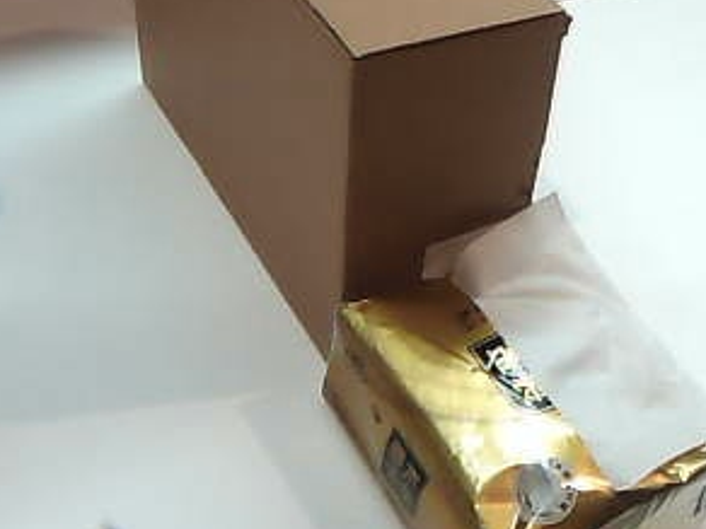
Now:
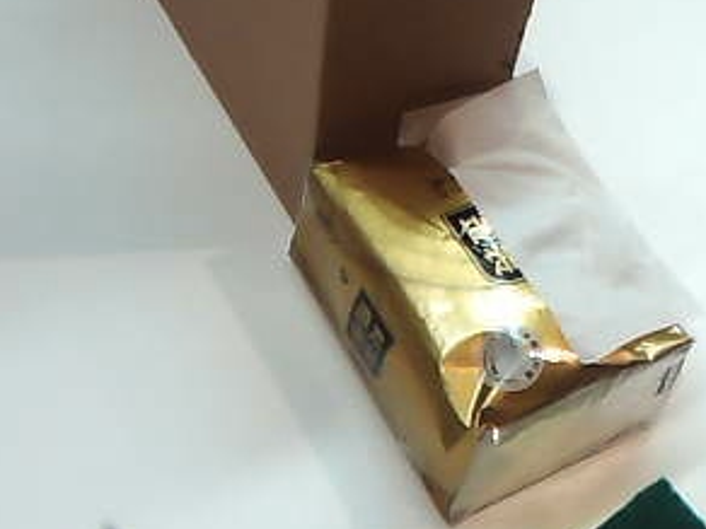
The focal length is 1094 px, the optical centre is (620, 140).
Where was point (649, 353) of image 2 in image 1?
[683, 475]
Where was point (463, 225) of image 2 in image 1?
[490, 356]
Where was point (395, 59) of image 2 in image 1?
[415, 197]
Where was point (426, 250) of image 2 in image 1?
[455, 383]
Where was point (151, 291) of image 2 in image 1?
[188, 441]
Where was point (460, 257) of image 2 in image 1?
[489, 389]
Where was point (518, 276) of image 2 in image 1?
[547, 404]
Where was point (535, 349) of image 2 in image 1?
[568, 479]
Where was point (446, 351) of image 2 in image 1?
[480, 487]
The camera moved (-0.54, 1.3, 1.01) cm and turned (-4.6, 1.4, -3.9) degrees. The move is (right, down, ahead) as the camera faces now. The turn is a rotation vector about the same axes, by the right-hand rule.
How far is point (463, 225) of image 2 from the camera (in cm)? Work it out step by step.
In image 1: (490, 356)
Lens distortion: small
With the camera's turn undone = (490, 356) rotated by (4.6, -1.4, 3.9) degrees = (453, 256)
Parallax in y = 256 - 225 = 31 px
Pixels from centre = 256 - 140 = 116 px
Depth = (focal length * move down - pixels from centre * move ahead) / parallax = (1094 * 1.3 - 116 * 1.01) / 31 = (1422.2 - 117.16) / 31 = 1305.04 / 31 = 42.1 cm
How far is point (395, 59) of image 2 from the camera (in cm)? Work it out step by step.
In image 1: (415, 197)
Lens distortion: small
With the camera's turn undone = (415, 197) rotated by (4.6, -1.4, 3.9) degrees = (387, 94)
Parallax in y = 94 - 59 = 35 px
Pixels from centre = 94 - 140 = -46 px
Depth = (focal length * move down - pixels from centre * move ahead) / parallax = (1094 * 1.3 - (-46) * 1.01) / 35 = (1422.2 - (-46.46)) / 35 = 1468.66 / 35 = 42.0 cm
